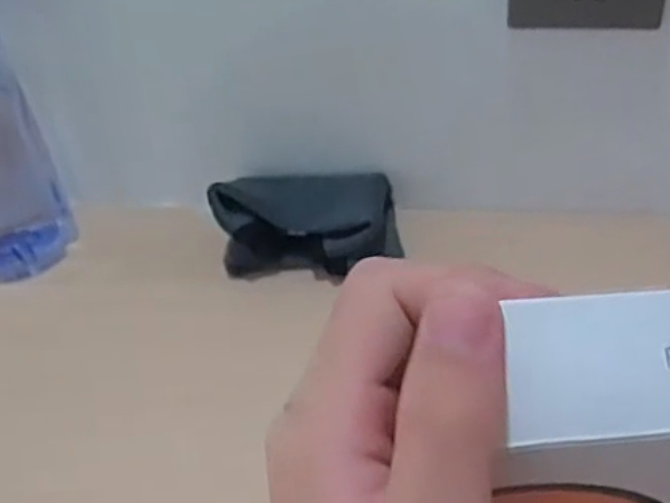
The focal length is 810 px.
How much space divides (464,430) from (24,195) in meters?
0.444

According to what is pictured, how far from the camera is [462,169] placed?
55.5 centimetres

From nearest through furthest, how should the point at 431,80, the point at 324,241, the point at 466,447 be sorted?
the point at 466,447 → the point at 324,241 → the point at 431,80

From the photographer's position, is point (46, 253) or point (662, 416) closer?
point (662, 416)

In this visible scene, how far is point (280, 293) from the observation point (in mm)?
511

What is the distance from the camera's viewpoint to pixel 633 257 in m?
0.513

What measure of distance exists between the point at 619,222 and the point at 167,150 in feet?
1.004

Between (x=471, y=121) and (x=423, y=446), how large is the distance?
0.420 metres

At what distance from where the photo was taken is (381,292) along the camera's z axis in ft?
0.611

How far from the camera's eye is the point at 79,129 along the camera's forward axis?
0.554 meters

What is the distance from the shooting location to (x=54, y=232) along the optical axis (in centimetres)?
56.3

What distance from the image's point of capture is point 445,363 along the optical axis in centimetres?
15.8

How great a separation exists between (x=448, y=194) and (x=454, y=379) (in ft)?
1.355

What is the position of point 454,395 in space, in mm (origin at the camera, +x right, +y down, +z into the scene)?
(23, 28, 156)

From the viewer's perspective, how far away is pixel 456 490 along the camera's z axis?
0.154m

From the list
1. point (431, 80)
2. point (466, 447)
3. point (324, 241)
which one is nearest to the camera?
point (466, 447)

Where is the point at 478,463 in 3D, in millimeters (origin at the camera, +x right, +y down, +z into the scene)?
(28, 42, 156)

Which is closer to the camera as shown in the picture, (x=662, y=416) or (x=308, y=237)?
(x=662, y=416)

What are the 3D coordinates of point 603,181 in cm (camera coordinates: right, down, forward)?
(17.8, -4.7, 52.0)

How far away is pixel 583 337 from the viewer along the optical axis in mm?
173

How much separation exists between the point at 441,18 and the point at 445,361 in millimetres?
419

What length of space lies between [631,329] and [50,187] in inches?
17.60

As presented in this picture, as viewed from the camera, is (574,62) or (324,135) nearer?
(574,62)
